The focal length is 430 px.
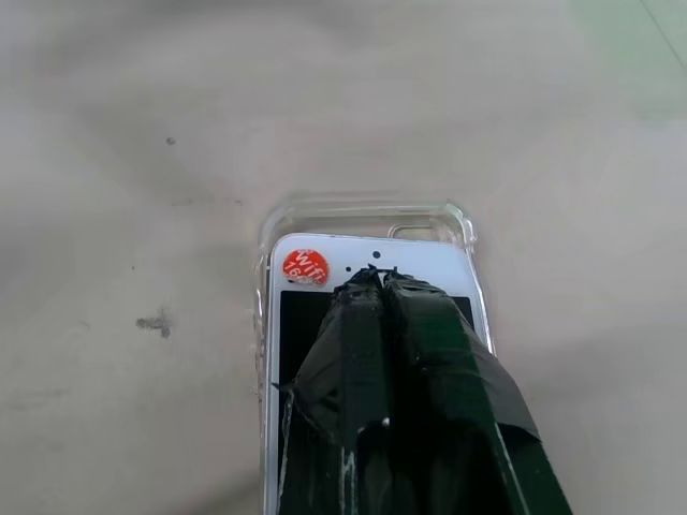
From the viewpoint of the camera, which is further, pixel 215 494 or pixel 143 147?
pixel 143 147

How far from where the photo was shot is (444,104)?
13.3cm

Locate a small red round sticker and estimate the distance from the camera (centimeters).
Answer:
(306, 266), 10.4 centimeters

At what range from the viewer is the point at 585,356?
0.109 m

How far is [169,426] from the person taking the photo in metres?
0.093

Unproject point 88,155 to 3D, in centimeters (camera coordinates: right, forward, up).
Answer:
(-6.7, 11.2, 2.7)

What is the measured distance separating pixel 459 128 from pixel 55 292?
120 mm

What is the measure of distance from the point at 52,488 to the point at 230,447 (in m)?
0.036

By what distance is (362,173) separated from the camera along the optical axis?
0.402 feet

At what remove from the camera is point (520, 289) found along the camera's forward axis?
0.116m

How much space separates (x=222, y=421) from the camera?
0.095 meters

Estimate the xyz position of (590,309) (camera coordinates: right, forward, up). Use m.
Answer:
(0.069, 0.114, -0.015)

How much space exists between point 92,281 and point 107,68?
0.211 ft

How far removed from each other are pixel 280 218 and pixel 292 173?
1.4 cm

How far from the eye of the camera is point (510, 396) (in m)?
0.062

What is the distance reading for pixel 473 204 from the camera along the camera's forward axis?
12.4cm

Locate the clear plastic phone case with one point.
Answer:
(365, 209)

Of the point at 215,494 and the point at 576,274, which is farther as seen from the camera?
the point at 576,274
